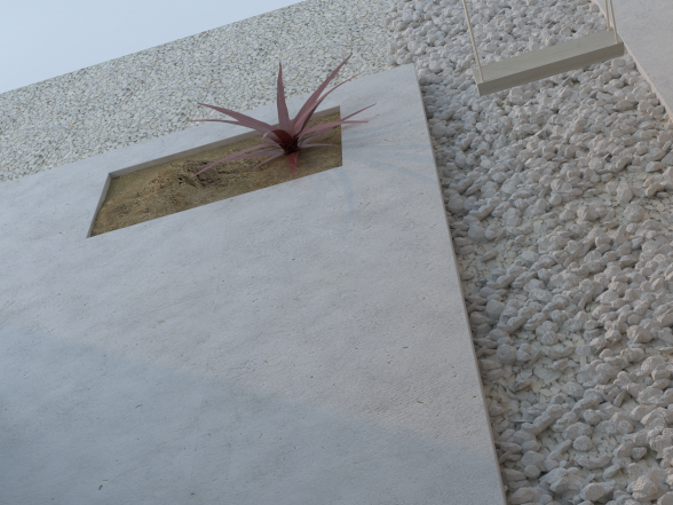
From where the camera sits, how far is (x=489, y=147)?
12.5 feet

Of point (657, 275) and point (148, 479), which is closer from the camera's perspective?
point (148, 479)

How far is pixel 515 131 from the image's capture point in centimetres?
380

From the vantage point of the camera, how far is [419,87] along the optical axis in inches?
168

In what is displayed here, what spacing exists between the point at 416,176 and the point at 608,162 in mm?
656

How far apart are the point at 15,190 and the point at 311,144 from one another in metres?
1.42

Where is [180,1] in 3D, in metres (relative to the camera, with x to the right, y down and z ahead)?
(-1.33, -2.12, 9.15)

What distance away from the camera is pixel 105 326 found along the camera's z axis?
334 centimetres

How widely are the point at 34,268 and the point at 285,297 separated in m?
1.19

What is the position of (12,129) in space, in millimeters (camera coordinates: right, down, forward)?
(-1709, -631, 5606)

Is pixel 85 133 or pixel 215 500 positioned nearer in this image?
pixel 215 500

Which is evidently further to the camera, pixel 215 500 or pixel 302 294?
pixel 302 294

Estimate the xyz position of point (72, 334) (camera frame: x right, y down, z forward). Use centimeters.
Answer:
(-86, 27, 336)

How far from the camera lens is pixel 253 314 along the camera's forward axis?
10.3 feet

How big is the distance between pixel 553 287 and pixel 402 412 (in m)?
0.71

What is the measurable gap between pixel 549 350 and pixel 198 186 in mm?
1815

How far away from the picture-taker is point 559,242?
3105mm

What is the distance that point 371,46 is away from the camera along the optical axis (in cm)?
505

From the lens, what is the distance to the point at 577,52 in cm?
320

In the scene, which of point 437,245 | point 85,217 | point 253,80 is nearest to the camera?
point 437,245

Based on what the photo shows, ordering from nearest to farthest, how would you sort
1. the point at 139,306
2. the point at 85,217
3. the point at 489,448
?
the point at 489,448 < the point at 139,306 < the point at 85,217

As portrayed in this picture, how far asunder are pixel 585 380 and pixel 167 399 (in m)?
1.17

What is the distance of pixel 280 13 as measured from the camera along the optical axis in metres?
5.89
